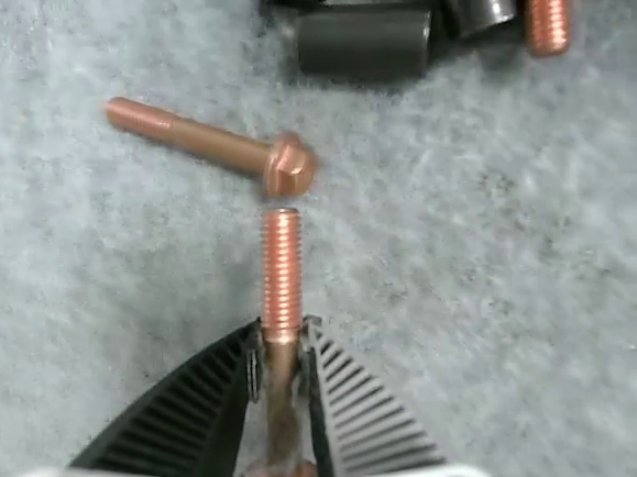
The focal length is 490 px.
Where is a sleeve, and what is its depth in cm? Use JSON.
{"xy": [364, 43], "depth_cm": 12.8}
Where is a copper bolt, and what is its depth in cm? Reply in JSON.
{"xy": [282, 265], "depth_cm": 12.4}
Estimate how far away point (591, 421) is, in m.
0.148
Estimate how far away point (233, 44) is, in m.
0.154
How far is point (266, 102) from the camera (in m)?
0.156
